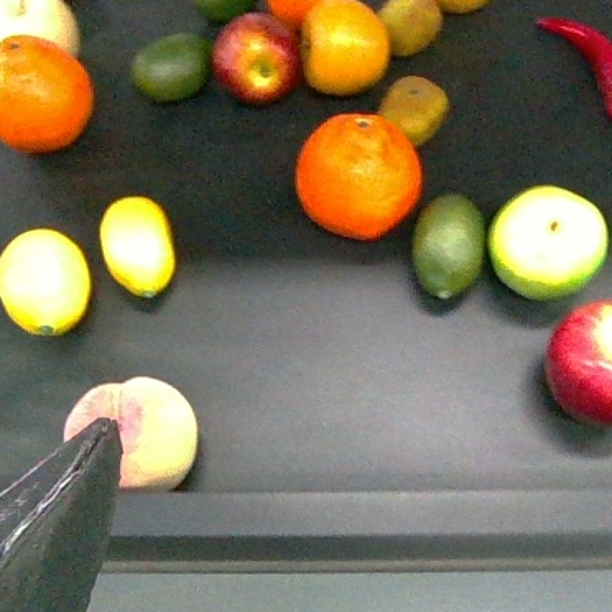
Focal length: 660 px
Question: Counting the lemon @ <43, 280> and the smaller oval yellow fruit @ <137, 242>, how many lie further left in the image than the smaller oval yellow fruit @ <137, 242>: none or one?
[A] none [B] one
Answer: [B]

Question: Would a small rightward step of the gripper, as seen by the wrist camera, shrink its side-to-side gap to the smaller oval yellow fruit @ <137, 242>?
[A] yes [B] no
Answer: [B]

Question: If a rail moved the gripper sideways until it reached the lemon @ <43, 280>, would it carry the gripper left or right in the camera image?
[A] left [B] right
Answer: [A]

